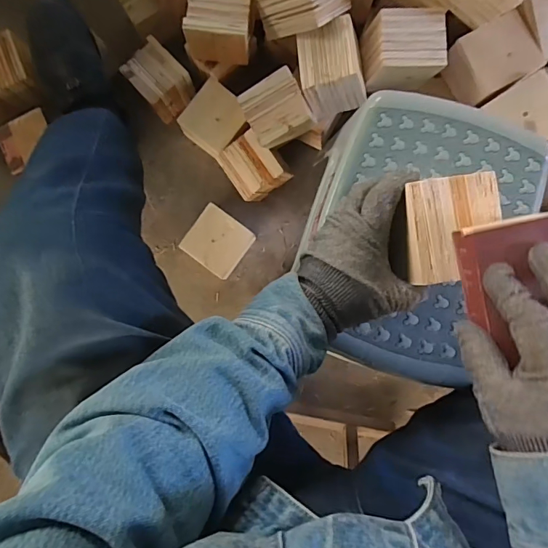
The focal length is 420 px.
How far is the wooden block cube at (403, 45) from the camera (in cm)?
62.7
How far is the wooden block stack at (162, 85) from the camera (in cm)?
76.4
